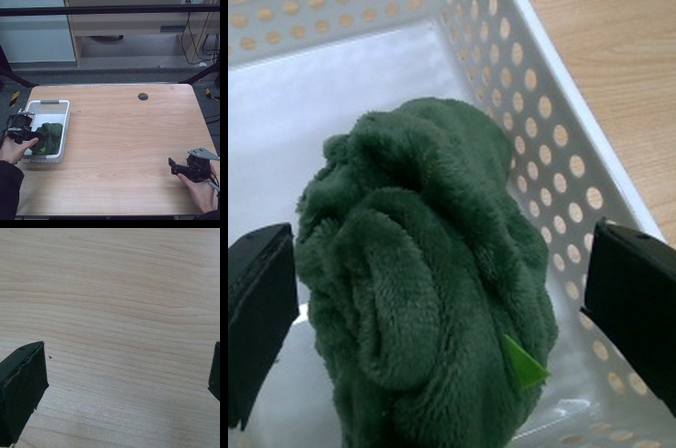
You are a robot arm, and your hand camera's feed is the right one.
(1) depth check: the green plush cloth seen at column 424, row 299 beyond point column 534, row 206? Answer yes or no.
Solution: no
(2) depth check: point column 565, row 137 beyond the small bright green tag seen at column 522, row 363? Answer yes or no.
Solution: yes
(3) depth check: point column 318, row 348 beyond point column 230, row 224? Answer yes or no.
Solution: no
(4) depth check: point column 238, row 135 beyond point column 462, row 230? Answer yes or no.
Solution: yes
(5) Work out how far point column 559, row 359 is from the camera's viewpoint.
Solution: 7.7 inches
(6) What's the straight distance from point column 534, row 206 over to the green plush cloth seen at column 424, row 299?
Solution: 4.4 inches
